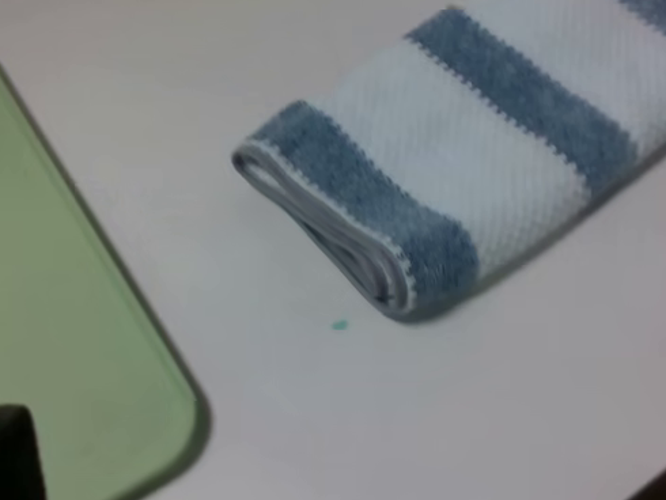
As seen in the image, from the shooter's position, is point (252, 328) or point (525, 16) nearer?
point (252, 328)

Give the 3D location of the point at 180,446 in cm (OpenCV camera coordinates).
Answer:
(-7.8, 10.0, 42.3)

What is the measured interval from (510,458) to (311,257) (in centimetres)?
16.3

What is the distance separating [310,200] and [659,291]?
0.686 ft

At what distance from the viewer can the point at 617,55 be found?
54.6 centimetres

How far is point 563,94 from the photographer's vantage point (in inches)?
20.70

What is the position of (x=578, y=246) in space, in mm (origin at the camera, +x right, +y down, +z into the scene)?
(148, -2, 501)

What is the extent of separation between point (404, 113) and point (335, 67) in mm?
98

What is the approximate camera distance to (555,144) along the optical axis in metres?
0.51

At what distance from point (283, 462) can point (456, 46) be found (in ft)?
0.98

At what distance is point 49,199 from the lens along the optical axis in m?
0.53

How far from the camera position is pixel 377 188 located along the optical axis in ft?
1.61

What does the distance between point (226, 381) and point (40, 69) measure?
0.956 ft

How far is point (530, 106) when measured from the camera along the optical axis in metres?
0.52

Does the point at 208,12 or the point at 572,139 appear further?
the point at 208,12

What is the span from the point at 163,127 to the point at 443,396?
266 millimetres

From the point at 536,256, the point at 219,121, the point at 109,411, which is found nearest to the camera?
the point at 109,411

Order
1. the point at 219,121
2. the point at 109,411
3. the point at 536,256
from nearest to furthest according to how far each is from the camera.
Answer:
1. the point at 109,411
2. the point at 536,256
3. the point at 219,121

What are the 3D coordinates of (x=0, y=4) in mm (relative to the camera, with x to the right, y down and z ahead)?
(-255, -189, 641)

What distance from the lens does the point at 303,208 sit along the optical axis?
48.8 centimetres

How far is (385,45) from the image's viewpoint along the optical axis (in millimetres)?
609

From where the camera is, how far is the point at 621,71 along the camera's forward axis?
1.764 ft
